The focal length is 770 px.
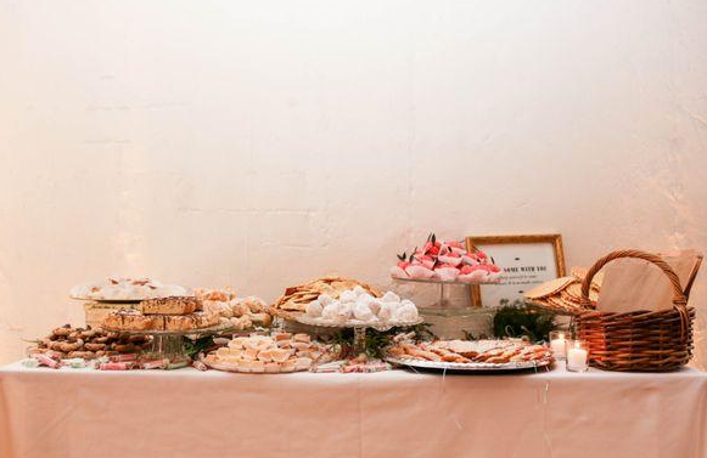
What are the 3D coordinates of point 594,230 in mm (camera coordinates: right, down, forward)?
(1063, 5, 3384)

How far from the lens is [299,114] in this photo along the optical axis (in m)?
3.46

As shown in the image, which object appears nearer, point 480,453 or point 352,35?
point 480,453

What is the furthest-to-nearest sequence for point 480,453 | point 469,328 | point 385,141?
1. point 385,141
2. point 469,328
3. point 480,453

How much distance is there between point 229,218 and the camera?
3.46 meters

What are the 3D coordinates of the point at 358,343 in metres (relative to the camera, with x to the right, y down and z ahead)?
(0.02, 0.40, 2.65)

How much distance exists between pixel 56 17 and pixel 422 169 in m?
1.81

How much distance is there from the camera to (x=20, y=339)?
353cm

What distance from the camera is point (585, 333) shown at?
251 cm

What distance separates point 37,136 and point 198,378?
1700mm

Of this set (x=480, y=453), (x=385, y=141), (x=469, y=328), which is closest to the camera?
(x=480, y=453)

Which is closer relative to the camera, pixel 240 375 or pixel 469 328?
pixel 240 375

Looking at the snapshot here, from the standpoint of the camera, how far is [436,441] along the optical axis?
7.88ft

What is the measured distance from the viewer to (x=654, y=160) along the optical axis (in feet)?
11.0

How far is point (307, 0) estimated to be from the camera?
3.44 m

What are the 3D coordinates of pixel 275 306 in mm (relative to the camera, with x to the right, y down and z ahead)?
(-301, 301, 2966)

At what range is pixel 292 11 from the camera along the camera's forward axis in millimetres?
3441

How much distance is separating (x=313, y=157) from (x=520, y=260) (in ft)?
3.36

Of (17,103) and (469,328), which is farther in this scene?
(17,103)

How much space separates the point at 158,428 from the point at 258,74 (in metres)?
1.68

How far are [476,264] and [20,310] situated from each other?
6.91ft

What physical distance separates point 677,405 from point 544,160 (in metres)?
1.35

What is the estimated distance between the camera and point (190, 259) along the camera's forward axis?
3.48 meters
